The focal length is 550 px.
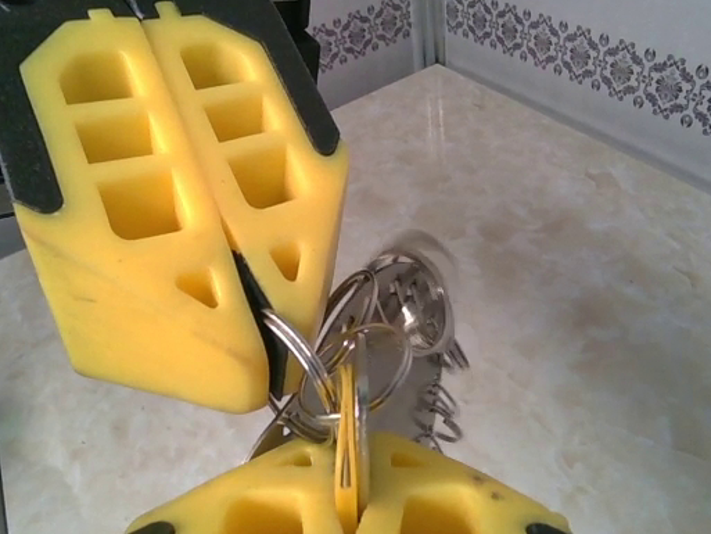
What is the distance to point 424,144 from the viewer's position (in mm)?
700

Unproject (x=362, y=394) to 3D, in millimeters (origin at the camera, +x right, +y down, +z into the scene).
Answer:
(1, 18, 76)

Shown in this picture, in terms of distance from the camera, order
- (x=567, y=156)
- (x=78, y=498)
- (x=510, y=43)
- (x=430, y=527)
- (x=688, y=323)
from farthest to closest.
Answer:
(x=510, y=43) → (x=567, y=156) → (x=688, y=323) → (x=78, y=498) → (x=430, y=527)

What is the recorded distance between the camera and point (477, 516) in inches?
2.63

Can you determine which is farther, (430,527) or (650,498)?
(650,498)

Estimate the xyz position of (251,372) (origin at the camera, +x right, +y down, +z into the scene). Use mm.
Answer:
(-14, 15, 76)

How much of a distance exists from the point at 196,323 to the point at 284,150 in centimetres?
3.3

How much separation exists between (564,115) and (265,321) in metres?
0.742

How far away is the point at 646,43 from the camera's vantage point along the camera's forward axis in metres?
0.583

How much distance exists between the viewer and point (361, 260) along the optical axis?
0.569m

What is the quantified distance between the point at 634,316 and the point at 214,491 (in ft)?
1.564

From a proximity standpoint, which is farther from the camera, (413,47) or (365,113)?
(413,47)

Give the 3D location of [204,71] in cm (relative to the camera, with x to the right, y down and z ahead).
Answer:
(-2.7, -3.5, 9.6)

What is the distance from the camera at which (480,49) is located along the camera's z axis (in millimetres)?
807

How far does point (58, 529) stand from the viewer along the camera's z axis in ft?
1.342

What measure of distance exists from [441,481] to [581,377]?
407 millimetres

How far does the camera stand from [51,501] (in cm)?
42.5

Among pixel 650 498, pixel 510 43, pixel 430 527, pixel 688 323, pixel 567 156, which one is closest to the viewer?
pixel 430 527

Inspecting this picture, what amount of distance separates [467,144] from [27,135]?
2.139 ft

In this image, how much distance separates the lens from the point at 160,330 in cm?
7.5

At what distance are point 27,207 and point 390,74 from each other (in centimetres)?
86.7

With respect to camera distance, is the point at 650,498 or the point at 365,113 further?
the point at 365,113

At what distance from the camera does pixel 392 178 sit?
66.2cm
